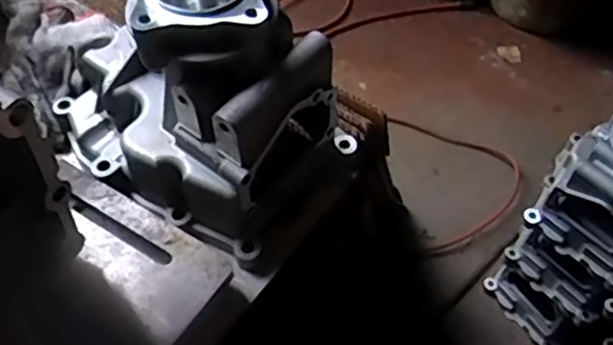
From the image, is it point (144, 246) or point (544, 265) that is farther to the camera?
point (544, 265)

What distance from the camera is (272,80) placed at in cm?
46.4

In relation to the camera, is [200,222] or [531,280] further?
[531,280]

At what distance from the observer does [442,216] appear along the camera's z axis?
4.234 ft

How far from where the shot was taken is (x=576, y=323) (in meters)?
0.93

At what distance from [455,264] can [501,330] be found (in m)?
0.13

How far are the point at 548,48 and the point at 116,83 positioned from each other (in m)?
1.20

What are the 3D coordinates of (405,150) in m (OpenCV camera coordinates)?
(0.198, -0.043, 1.280)

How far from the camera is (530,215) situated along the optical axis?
2.912 ft

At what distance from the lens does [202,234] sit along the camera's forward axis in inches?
22.02

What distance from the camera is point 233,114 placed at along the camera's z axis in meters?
0.45

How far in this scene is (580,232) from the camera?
83.1cm

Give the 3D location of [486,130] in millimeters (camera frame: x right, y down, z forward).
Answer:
(395, -92, 1391)

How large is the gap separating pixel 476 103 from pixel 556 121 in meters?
0.18

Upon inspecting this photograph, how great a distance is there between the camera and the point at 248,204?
512 mm

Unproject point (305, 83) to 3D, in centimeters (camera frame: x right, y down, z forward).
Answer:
(-0.1, -6.7, 48.7)

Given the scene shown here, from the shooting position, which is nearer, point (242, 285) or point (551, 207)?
point (242, 285)

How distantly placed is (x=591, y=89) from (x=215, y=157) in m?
1.19

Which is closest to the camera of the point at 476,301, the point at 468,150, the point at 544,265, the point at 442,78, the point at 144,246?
the point at 144,246

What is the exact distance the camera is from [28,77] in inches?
24.59

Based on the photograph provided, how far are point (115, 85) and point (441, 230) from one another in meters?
0.88

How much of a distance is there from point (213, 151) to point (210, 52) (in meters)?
0.08

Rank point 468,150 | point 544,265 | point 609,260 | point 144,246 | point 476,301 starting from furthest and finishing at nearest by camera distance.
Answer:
point 468,150
point 476,301
point 544,265
point 609,260
point 144,246
